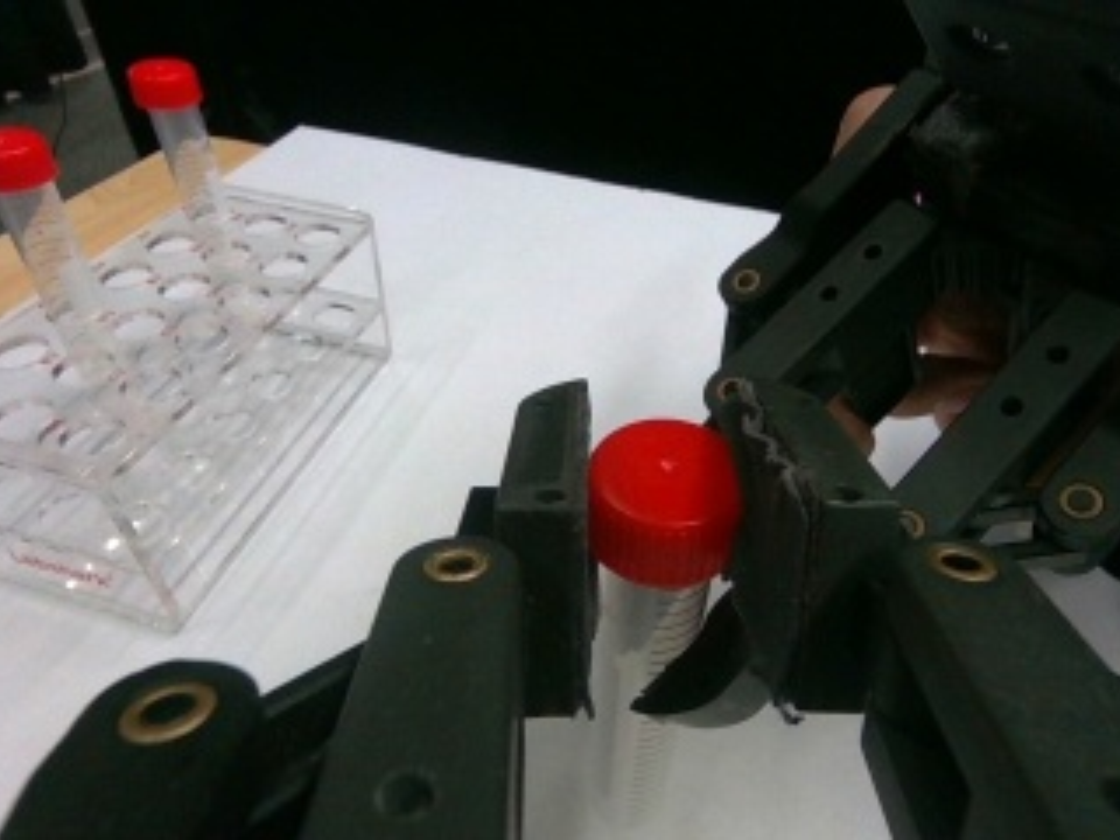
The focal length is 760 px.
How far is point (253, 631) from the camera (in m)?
0.247
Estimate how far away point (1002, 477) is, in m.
0.106
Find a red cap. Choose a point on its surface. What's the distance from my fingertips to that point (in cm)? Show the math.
Where the fingertips would meet: pixel (656, 471), depth ~ 11.4 cm
Red cap: pixel (666, 491), depth ~ 8.3 cm
Forward = object depth - fingertip depth = 8.3 - 11.4 = -3.1 cm
Right of the fingertips ~ -0.1 cm
Down from the fingertips ~ 0.0 cm
Distance = sqrt(forward**2 + right**2 + down**2) = sqrt((-3.1)**2 + (-0.1)**2 + 0.0**2) = 3.1 cm
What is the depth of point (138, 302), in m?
0.257
